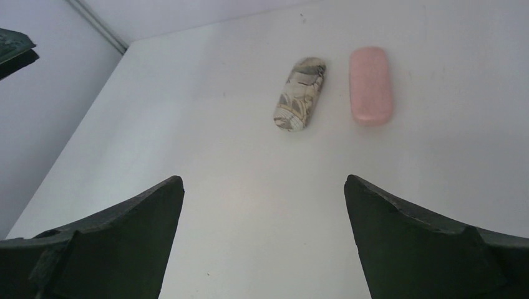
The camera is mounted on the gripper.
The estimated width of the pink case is 5.8 centimetres.
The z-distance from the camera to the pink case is 40.2 centimetres.
